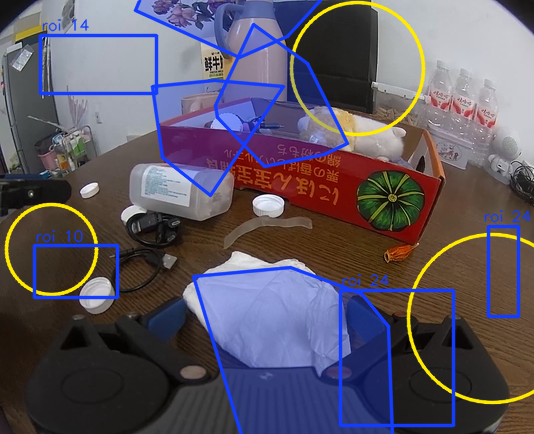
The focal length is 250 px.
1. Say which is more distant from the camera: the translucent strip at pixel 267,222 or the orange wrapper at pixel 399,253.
The translucent strip is the farther one.
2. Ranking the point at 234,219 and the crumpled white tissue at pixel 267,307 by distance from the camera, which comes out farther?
Probably the point at 234,219.
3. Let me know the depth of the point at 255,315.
It's about 5.3 inches away.
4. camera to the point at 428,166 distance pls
The point at 428,166 sits about 8.4 inches away.
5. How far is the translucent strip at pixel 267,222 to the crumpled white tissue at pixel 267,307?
I'd say 4.1 inches.
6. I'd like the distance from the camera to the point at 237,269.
Approximately 6.5 inches.
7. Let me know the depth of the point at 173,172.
I'd estimate 7.5 inches.
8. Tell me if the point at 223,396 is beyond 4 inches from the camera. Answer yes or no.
No.
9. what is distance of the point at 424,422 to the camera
The camera is 1.3 inches from the point at 424,422.
